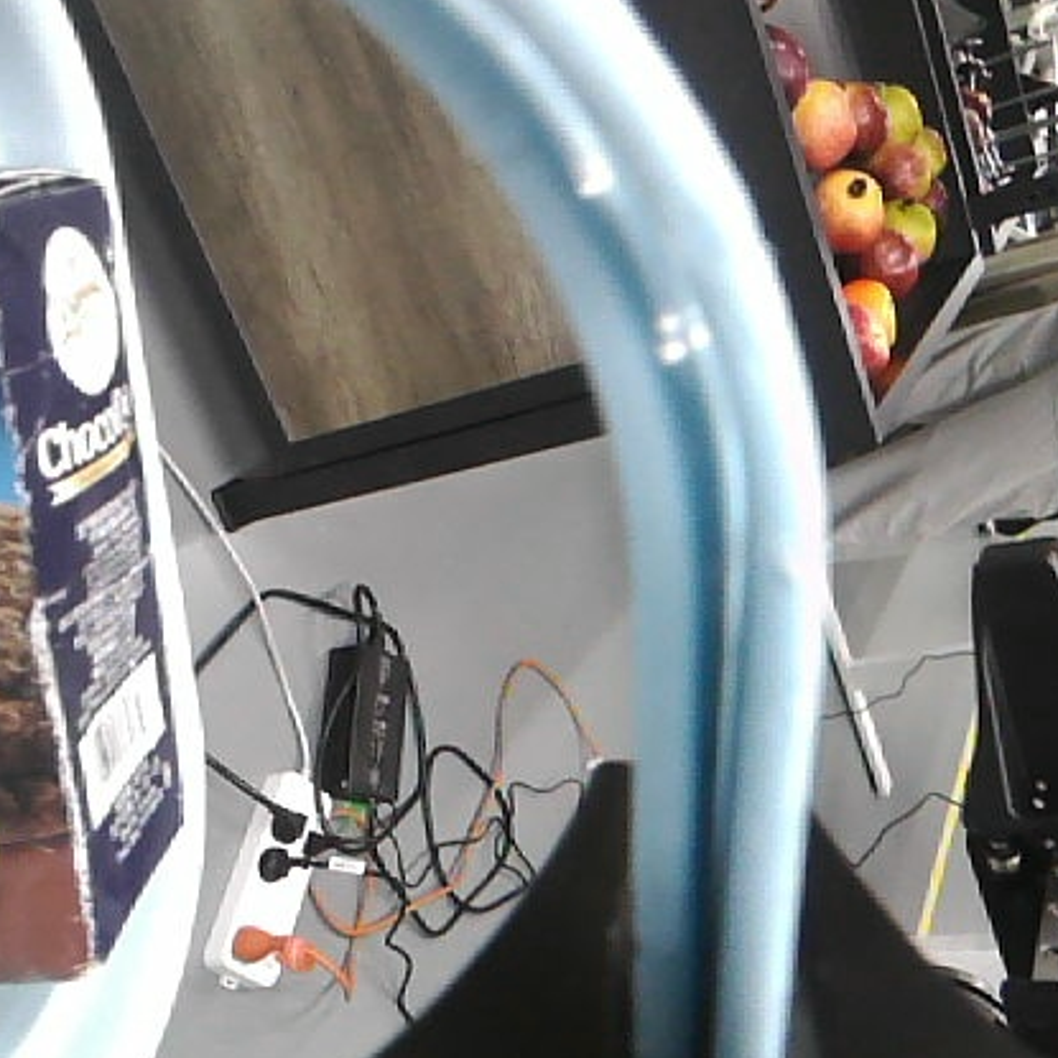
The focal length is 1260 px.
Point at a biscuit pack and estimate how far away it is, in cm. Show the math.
Location: (42, 722)
Edge pixels: (44, 174), (44, 977)
Size in the image = 977 - 174 = 803 px
Physical size ≈ 12.1 cm
Depth = focal length · physical size / size in the image = 1260 · 12.1 / 803 = 19.0 cm
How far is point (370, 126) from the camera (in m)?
1.123
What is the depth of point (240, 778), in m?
1.276
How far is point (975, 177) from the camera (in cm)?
166.1
